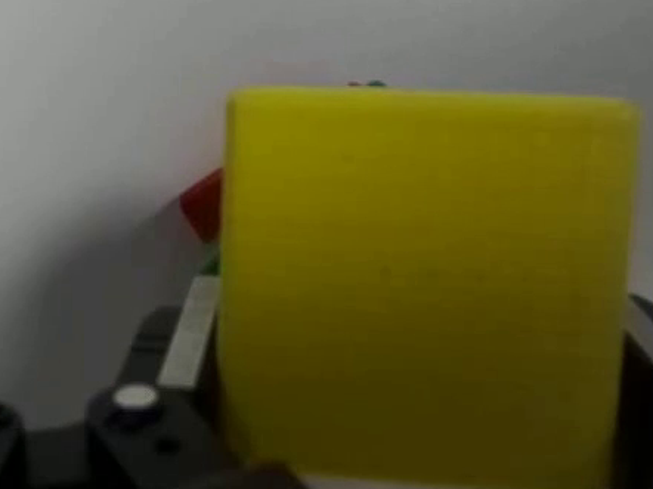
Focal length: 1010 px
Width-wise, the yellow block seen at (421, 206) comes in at 0.05 metres.
